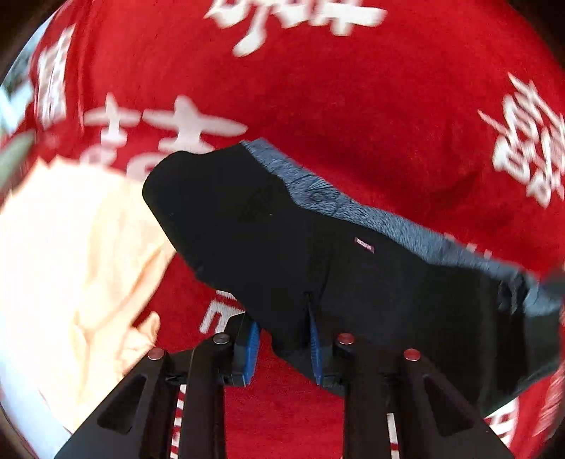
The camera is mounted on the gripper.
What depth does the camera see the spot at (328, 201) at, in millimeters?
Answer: The camera is 166 millimeters from the spot at (328, 201).
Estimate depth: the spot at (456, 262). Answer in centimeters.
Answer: 17.2 centimeters or so.
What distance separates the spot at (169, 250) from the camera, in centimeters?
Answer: I'd estimate 19.6 centimeters.
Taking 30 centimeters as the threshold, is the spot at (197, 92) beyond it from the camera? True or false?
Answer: False.
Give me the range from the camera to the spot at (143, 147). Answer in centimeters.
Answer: Approximately 27.3 centimeters.
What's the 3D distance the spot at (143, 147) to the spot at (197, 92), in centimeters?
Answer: They're about 15.2 centimeters apart.
